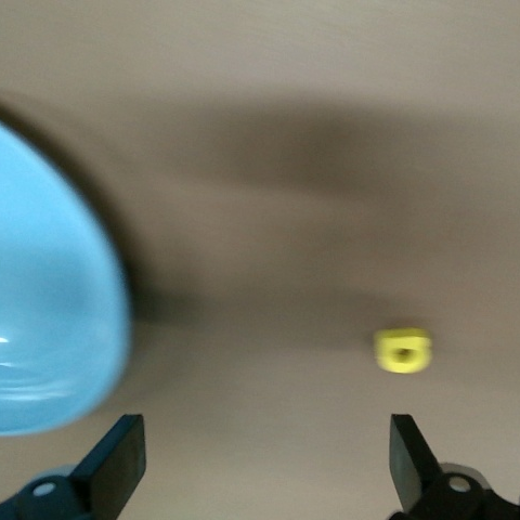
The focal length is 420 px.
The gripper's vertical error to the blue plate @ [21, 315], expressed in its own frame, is 1.1 inches up.
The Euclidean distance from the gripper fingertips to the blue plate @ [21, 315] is 6.2 inches.
